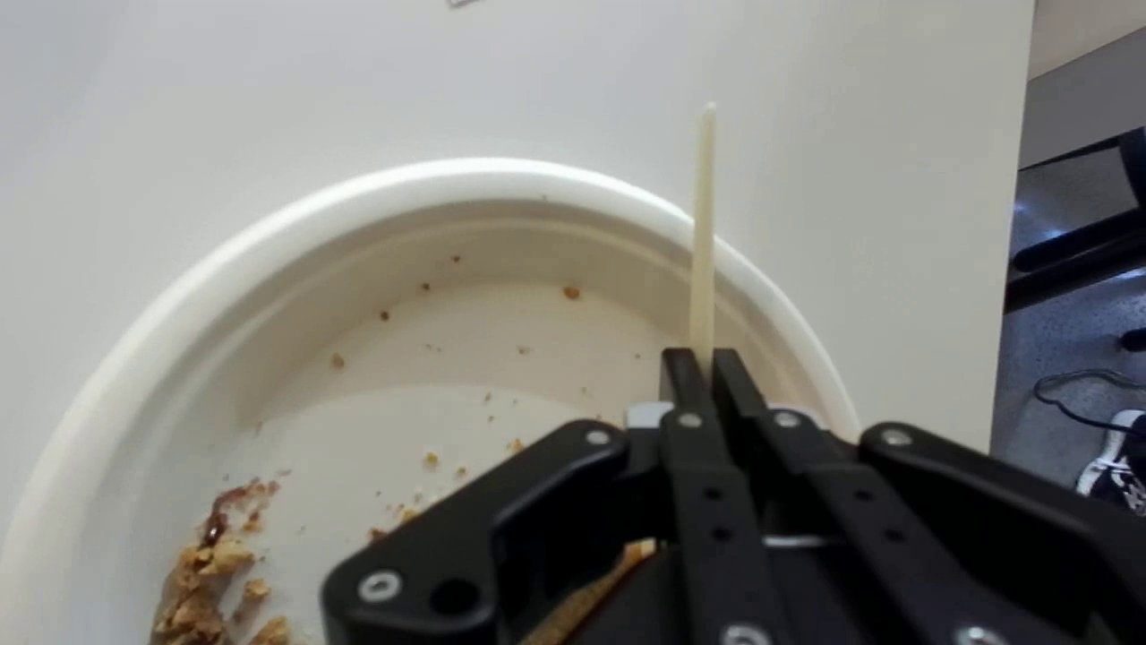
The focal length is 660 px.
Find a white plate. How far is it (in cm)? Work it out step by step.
Pixel: (217, 404)
Edges: (217, 250), (401, 503)
Size in pixels = √((401 − 217)² + (503 − 250)²) = 313 px
Physical size ≈ 7.5 cm
Distance = focal length × physical size / size in pixels = 660 × 7.5 / 313 = 15.8 cm
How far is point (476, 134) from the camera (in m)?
0.196
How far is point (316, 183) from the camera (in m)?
0.177
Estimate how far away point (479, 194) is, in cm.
17.3
